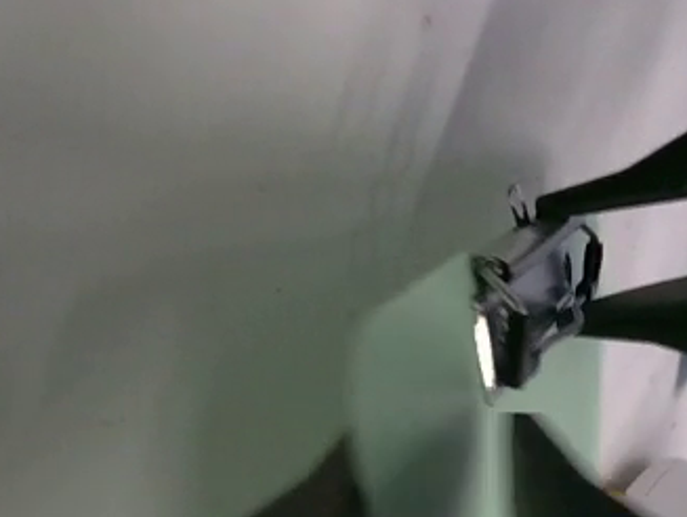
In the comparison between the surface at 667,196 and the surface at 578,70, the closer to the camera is the surface at 667,196.
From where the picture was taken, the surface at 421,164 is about 245 mm away.
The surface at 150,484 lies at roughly 208 mm from the camera.
